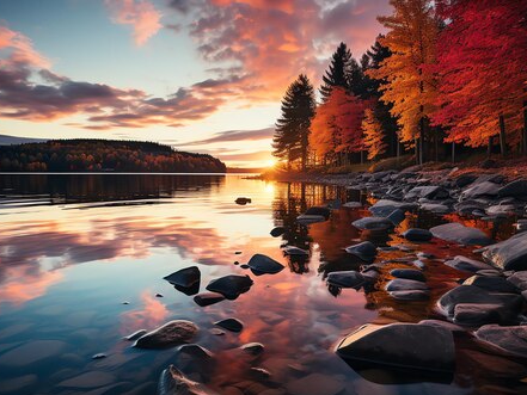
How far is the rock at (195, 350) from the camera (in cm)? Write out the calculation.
Endpoints: (180, 346), (213, 356)
Actual size ≈ 33.0 cm
Size in pixels = √((213 - 180)² + (356 - 346)²) = 34 px
Focal length ≈ 340 px
Depth = focal length · actual size / size in pixels = 340 · 33.0 / 34 = 330.0 cm
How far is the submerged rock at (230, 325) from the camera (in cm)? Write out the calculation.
Endpoints: (215, 321), (243, 329)
Actual size ≈ 31.6 cm
Size in pixels = √((243 - 215)² + (329 - 321)²) = 29 px
Depth = focal length · actual size / size in pixels = 340 · 31.6 / 29 = 370.5 cm
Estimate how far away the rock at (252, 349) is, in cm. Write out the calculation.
Endpoints: (239, 348), (264, 348)
Actual size ≈ 23.8 cm
Size in pixels = 264 - 239 = 25 px
Depth = focal length · actual size / size in pixels = 340 · 23.8 / 25 = 323.7 cm
